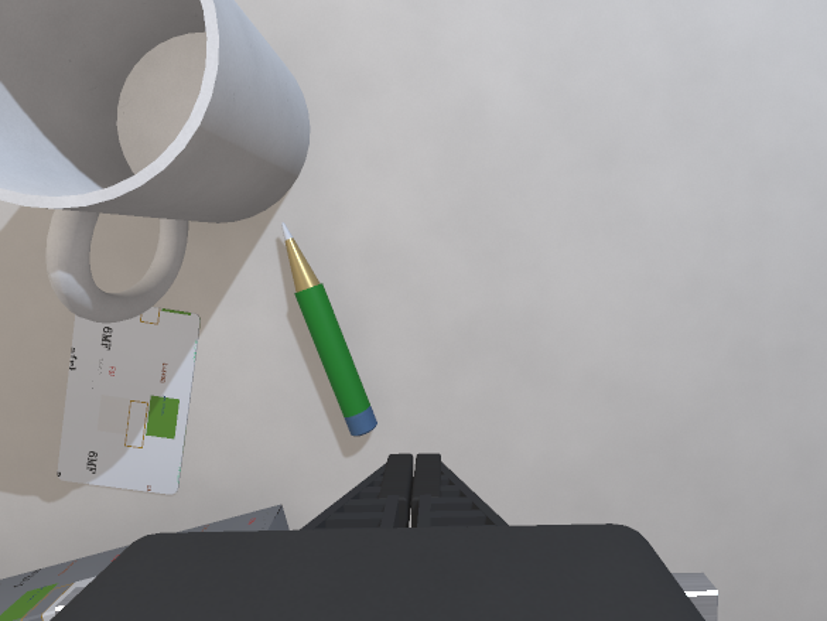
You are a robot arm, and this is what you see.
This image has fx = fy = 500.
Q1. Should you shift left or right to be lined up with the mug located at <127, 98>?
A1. Left!

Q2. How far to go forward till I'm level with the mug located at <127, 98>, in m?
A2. Looks like 0.059 m.

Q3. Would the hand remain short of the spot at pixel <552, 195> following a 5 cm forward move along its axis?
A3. Yes.

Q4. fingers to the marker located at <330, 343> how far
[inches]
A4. It measures 3.0 in.

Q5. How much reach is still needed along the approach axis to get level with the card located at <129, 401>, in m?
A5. The card located at <129, 401> is 0.065 m ahead.

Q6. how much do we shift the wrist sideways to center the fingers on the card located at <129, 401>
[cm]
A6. About 13.3 cm to the left, I think.

